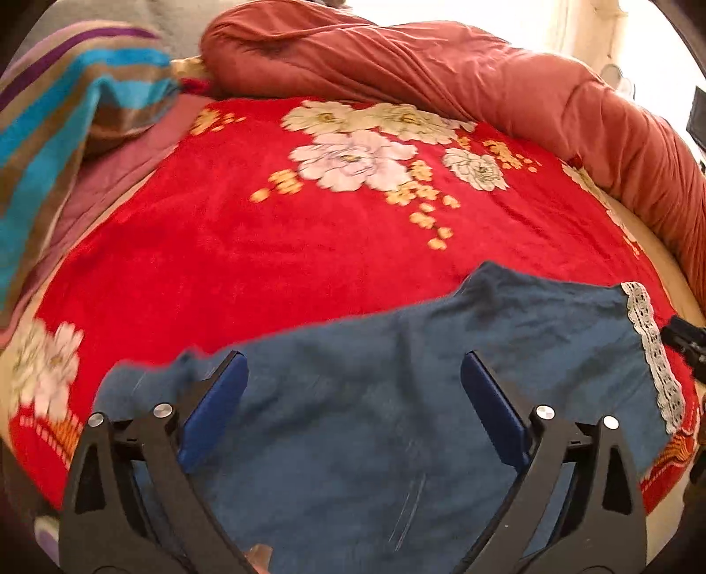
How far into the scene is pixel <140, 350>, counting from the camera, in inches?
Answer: 6.1in
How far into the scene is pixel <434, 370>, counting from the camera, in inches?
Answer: 6.1in
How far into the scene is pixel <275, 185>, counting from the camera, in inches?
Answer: 10.9in
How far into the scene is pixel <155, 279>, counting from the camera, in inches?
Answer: 7.7in
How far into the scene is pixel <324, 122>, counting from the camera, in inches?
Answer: 15.4in
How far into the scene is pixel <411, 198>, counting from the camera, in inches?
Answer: 10.9in
